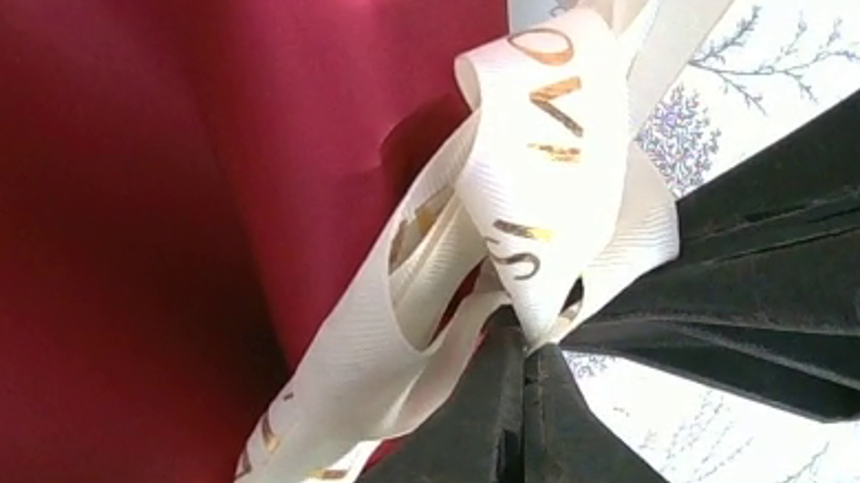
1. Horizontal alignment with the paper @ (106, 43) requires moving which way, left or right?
That's left.
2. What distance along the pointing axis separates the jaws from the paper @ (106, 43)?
6.7 cm forward.
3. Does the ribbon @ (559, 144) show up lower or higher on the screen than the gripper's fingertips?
In the 2D image, the ribbon @ (559, 144) appears higher than the gripper's fingertips.
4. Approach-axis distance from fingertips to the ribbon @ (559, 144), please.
Looks like 0.7 cm.
